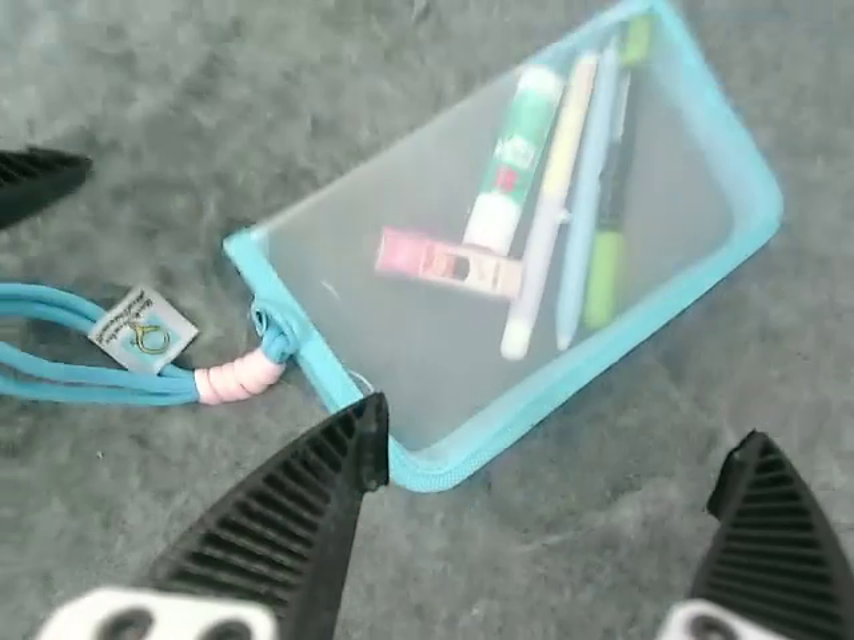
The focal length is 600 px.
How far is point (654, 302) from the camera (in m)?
0.27
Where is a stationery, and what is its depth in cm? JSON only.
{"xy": [514, 160], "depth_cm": 26.5}
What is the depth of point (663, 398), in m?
0.26
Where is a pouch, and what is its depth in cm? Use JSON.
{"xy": [402, 362], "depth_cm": 24.8}
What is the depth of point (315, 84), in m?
0.26
